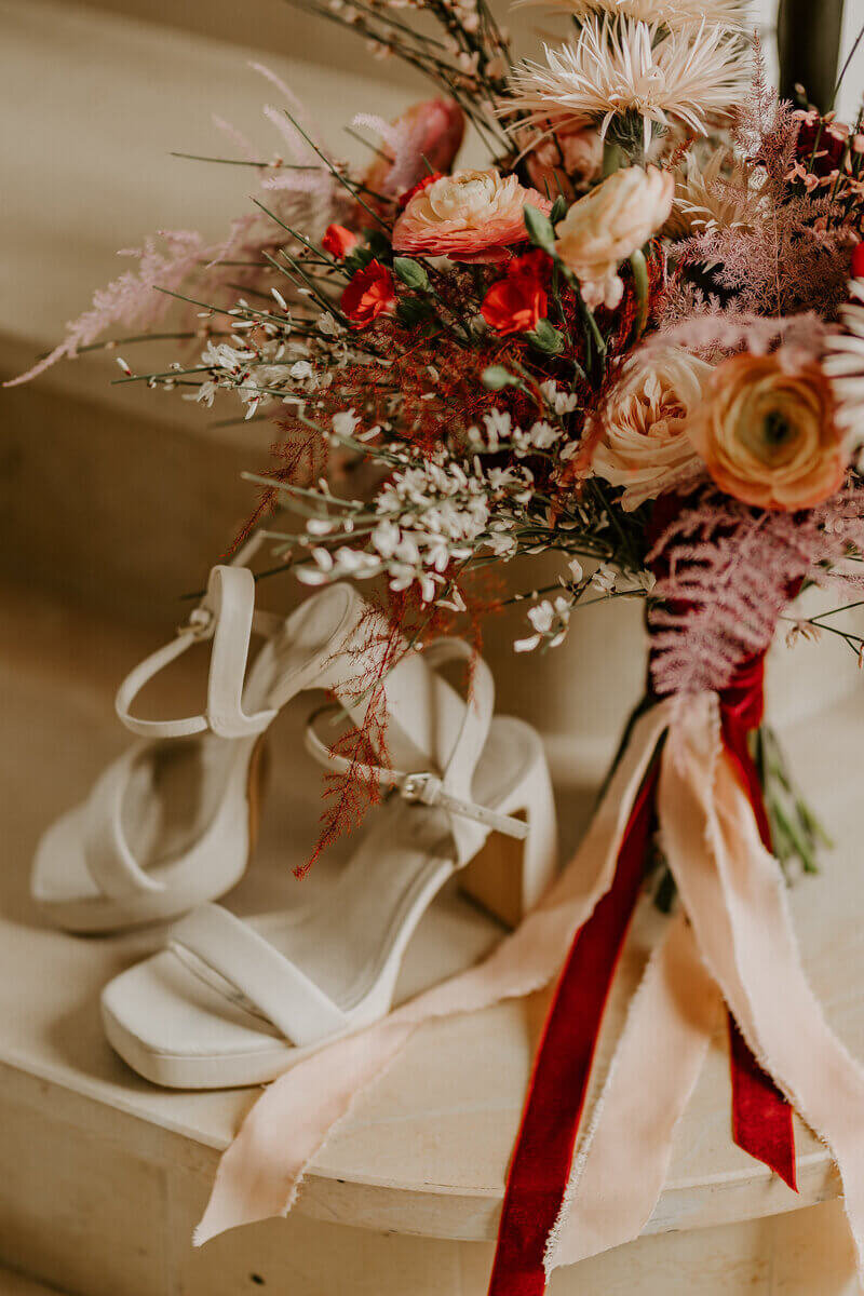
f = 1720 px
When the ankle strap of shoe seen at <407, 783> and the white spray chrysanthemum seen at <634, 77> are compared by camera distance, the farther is the ankle strap of shoe.
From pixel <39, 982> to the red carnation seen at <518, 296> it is 0.442 m.
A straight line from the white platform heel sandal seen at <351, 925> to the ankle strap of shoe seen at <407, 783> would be 0.091 m long.
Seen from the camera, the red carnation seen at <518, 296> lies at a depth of 0.704 m.
